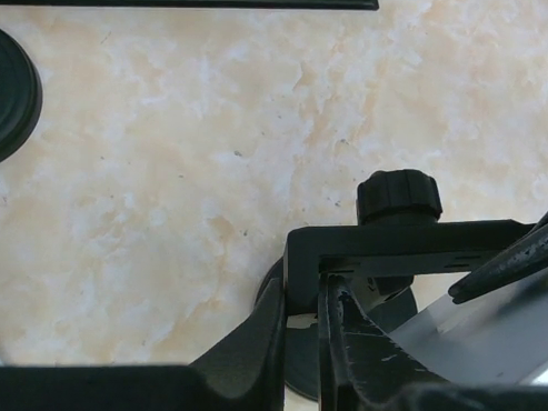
So how far away from us is pixel x=129, y=184 in this picture? Measure in inches. Round it.
=> About 13 inches.
Guess how far pixel x=227, y=204 is from the lens. Measure in inches. Round it.
=> About 14 inches.
Where along the depth axis is pixel x=289, y=114, counting from the camera? Measure in inches. Round it.
=> About 15 inches.
